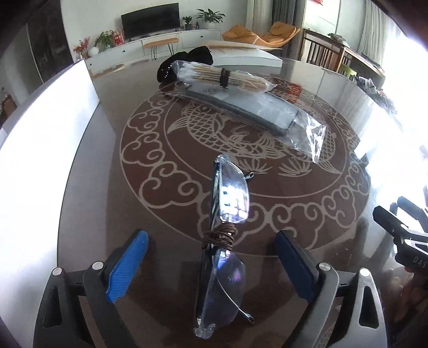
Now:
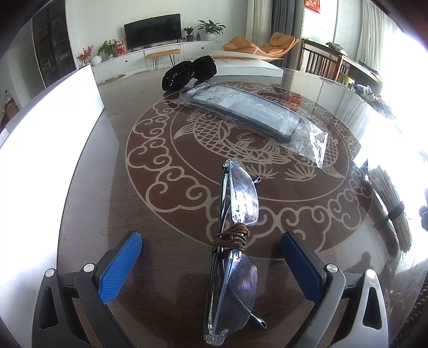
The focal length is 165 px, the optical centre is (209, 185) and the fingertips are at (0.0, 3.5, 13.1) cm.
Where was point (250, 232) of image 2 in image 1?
[238, 231]
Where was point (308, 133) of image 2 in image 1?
[305, 126]
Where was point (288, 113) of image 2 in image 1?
[285, 106]
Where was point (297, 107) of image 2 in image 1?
[295, 99]
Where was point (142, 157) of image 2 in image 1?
[135, 152]
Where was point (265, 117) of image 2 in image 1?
[261, 109]
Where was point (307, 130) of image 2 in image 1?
[304, 123]
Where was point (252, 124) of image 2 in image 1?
[247, 117]
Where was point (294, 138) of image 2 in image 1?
[289, 131]
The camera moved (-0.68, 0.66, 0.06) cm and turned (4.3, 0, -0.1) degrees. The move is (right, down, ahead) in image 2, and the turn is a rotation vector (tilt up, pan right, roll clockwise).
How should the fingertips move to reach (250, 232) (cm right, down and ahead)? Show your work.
Match in image 1: (238, 231)
Lens distortion: too large to triangulate
Estimated depth ~ 11.6 cm
Right of the camera ~ 3.0 cm
Down from the camera ~ 3.5 cm
Offset = (right, down, depth) - fingertips = (3.0, 3.5, 11.6) - (0.0, 3.5, 13.1) = (3.0, 0.0, -1.5) cm
Between the fingers? maybe
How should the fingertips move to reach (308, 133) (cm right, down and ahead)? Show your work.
Match in image 1: (305, 126)
Lens distortion: too large to triangulate
Estimated depth ~ 17.6 cm
Right of the camera ~ 12.6 cm
Down from the camera ~ -6.7 cm
Offset = (right, down, depth) - fingertips = (12.6, -6.7, 17.6) - (0.0, 3.5, 13.1) = (12.6, -10.2, 4.5) cm
Between the fingers? no
